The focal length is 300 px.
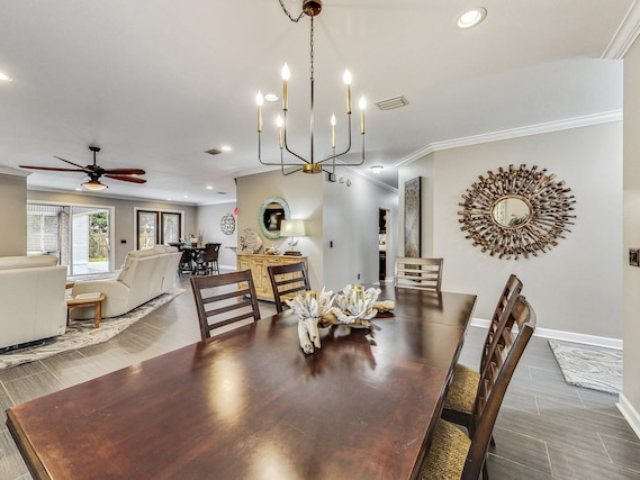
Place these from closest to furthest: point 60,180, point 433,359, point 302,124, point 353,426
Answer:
1. point 353,426
2. point 433,359
3. point 302,124
4. point 60,180

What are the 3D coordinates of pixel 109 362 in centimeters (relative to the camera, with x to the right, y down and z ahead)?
(-207, 121, 291)

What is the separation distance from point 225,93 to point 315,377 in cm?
267

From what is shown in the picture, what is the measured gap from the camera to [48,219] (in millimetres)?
8410

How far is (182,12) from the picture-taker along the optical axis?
1.77 metres

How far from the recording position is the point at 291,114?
3.24 m

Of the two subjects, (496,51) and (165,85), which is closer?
(496,51)

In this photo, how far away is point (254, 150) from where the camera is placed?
4.58 metres

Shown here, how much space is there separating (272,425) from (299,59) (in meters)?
2.34

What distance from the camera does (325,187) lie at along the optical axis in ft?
17.1

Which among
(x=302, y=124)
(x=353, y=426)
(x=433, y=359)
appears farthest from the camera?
(x=302, y=124)

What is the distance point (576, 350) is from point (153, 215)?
11.2 metres

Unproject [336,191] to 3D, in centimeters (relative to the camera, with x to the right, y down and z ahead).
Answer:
(31, -90, 556)

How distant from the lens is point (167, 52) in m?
2.14

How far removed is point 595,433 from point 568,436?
0.65 feet

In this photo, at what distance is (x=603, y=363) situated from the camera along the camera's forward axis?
2.91 m

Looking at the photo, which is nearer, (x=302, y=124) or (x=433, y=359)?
(x=433, y=359)

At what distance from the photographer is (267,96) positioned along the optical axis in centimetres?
282

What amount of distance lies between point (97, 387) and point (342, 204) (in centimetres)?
506

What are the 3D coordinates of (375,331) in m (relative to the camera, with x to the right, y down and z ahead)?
(0.29, 0.48, 1.57)

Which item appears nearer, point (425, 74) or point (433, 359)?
point (433, 359)

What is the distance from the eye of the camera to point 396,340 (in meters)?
1.44

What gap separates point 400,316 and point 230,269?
9485 millimetres
